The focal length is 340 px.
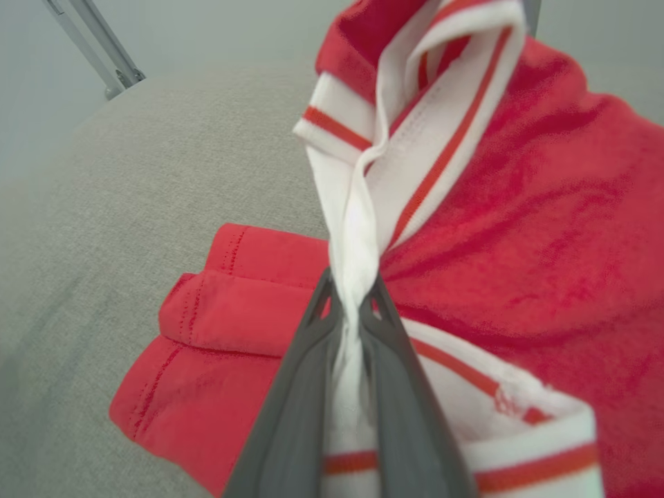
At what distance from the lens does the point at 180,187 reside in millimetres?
284

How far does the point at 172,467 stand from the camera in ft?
0.53

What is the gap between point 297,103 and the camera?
1.057 ft

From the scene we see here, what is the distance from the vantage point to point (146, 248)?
253mm

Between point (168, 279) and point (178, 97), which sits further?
point (178, 97)

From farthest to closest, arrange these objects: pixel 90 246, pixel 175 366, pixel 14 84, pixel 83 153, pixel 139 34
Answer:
1. pixel 139 34
2. pixel 14 84
3. pixel 83 153
4. pixel 90 246
5. pixel 175 366

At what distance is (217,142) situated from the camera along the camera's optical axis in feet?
1.03

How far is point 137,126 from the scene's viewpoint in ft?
1.28

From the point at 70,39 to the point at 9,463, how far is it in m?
0.77

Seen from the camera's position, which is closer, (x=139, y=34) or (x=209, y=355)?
(x=209, y=355)

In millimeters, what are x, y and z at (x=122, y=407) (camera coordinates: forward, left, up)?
(160, 98, -74)

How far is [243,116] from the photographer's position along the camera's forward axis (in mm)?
332

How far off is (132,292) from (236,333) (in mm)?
114

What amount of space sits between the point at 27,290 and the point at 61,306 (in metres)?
0.05

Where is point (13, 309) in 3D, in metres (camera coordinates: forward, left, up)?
(0.264, 0.249, -0.047)

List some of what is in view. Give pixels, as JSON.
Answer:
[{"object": "bunched white band", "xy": [420, 137]}, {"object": "red garment", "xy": [586, 242]}]

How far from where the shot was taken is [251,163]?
0.906ft
